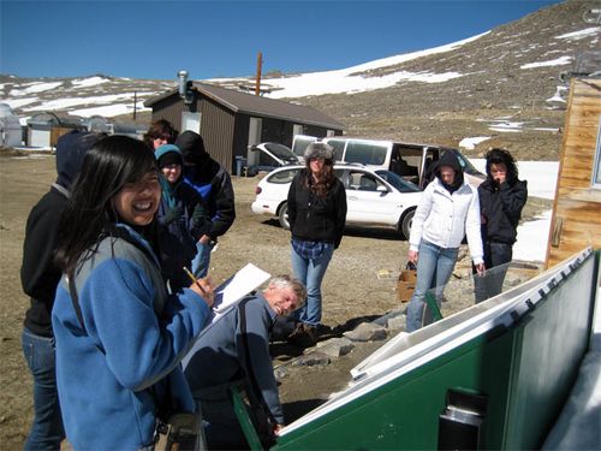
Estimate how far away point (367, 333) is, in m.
4.516
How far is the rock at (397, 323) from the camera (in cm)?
376.9
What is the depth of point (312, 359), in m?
4.395
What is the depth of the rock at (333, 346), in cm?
456.6
